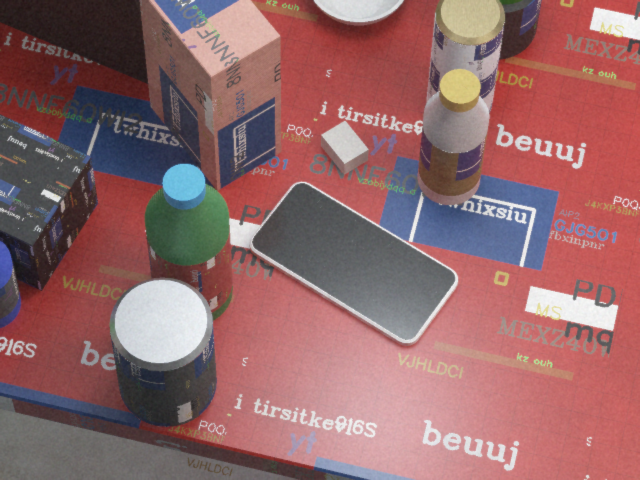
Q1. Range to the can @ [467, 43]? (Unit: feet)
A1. 5.6

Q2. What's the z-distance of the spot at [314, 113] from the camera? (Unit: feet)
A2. 6.0

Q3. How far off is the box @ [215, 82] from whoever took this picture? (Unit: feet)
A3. 5.5

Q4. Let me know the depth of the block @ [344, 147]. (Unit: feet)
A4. 5.9

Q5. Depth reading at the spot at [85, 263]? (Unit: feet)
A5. 5.8

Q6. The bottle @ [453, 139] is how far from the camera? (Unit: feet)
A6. 5.6

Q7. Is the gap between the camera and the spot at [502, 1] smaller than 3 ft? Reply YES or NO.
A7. NO

